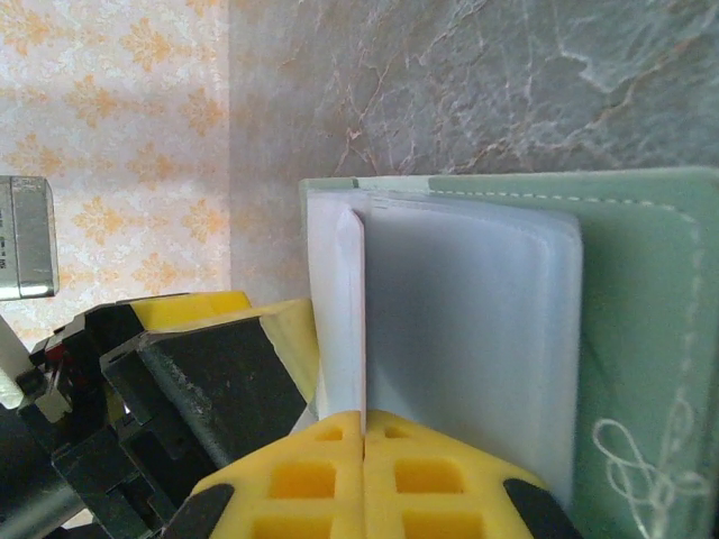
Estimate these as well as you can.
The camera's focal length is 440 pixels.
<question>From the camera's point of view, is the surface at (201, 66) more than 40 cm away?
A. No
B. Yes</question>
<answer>B.</answer>
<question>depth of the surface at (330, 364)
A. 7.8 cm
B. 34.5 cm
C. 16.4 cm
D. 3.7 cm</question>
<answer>C.</answer>
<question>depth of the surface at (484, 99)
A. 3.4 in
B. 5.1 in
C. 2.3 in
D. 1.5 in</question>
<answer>A.</answer>
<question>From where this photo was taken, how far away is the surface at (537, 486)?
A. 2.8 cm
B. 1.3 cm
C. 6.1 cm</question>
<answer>C.</answer>
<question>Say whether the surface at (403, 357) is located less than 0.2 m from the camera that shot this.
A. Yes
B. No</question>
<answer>A.</answer>
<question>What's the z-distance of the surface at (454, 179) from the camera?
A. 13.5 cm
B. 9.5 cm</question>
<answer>B.</answer>
